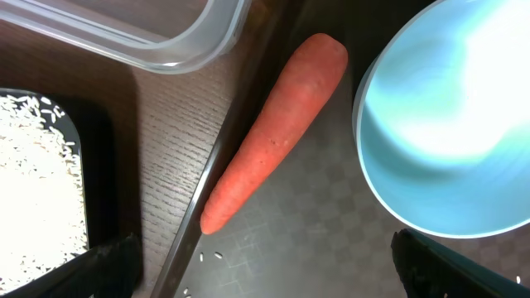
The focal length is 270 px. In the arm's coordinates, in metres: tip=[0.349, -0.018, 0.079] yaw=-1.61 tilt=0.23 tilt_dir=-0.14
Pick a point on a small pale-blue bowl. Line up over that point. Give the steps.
Small pale-blue bowl: pixel (448, 124)
Going straight down, the gripper lands at: (262, 182)
Offset right in the picture: about 0.118 m
Offset up in the picture: about 0.033 m
Picture right, in the arm's axes = (cos(yaw), sin(yaw)) = (cos(-1.61), sin(-1.61)) = (-0.039, -0.999)
Picture up, in the arm's axes = (-sin(yaw), cos(yaw)) = (0.999, -0.039)
Move = offset right * picture right + offset up * picture up = 0.118 * (-0.039, -0.999) + 0.033 * (0.999, -0.039) = (0.028, -0.119) m
Target = tip + move = (0.349, -0.018) + (0.028, -0.119) = (0.377, -0.137) m
Length of the move = sqrt(0.028^2 + (-0.119)^2) = 0.122 m
Already lined up (within 0.02 m)? 0.122 >= 0.02, so no
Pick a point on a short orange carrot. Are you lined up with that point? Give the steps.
Short orange carrot: pixel (273, 136)
Going straight down, the gripper lands at: (262, 182)
Offset right in the picture: about 0.006 m
Offset up in the picture: about 0.028 m
Picture right, in the arm's axes = (cos(yaw), sin(yaw)) = (cos(-1.61), sin(-1.61)) = (-0.039, -0.999)
Picture up, in the arm's axes = (-sin(yaw), cos(yaw)) = (0.999, -0.039)
Move = offset right * picture right + offset up * picture up = 0.006 * (-0.039, -0.999) + 0.028 * (0.999, -0.039) = (0.028, -0.007) m
Target = tip + move = (0.349, -0.018) + (0.028, -0.007) = (0.377, -0.025) m
Length of the move = sqrt(0.028^2 + (-0.007)^2) = 0.029 m
Lined up (within 0.02 m)? 0.029 >= 0.02, so no
